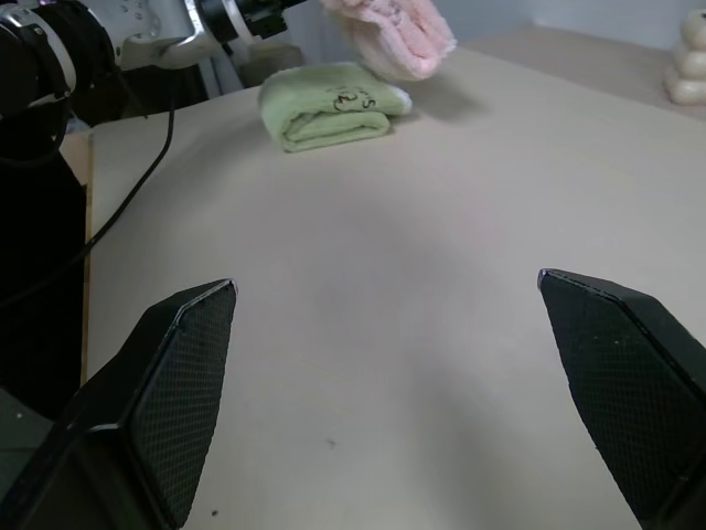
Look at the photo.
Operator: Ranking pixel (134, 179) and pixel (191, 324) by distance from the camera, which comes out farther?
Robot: Pixel (134, 179).
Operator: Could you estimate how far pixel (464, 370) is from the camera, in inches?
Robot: 9.1 in.
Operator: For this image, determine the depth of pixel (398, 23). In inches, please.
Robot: 16.1 in.
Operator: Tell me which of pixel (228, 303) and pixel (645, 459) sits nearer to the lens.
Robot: Pixel (645, 459).
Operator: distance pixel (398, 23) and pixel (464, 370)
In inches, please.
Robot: 13.2 in.
